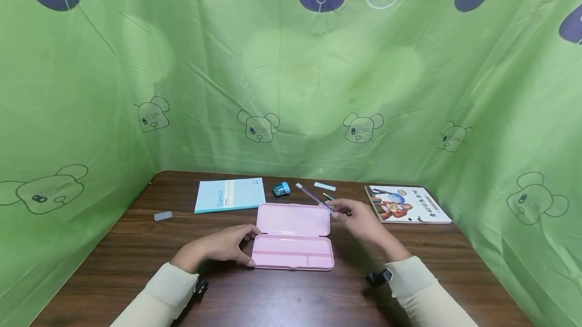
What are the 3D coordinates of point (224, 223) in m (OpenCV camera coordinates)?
(-0.193, 0.191, 0.597)

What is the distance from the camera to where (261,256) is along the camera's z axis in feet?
1.68

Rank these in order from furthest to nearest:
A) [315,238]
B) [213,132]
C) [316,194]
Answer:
[316,194] → [213,132] → [315,238]

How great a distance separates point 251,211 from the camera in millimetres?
648

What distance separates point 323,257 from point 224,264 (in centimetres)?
23.9

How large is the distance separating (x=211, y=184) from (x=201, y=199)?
74mm

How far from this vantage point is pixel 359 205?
0.48 m

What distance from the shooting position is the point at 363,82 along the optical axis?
1.813 ft

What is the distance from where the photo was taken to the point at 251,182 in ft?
2.44

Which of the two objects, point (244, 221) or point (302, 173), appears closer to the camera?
point (244, 221)

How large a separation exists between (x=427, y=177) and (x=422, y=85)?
0.41 m

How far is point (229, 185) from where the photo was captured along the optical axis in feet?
2.36

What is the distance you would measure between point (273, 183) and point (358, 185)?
0.31 meters

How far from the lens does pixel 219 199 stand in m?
0.66

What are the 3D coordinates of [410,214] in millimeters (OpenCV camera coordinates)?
(375, 181, 671)

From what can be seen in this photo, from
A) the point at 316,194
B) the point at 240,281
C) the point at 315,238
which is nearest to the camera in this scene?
the point at 240,281

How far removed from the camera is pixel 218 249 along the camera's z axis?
0.42 meters

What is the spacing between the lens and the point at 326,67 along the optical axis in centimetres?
51.9

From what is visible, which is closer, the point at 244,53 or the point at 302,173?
the point at 244,53

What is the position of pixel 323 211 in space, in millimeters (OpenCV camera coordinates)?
(87, 155, 602)

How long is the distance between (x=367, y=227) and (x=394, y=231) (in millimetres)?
241

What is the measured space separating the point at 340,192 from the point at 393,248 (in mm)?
341

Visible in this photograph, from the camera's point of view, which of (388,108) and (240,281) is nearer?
(240,281)
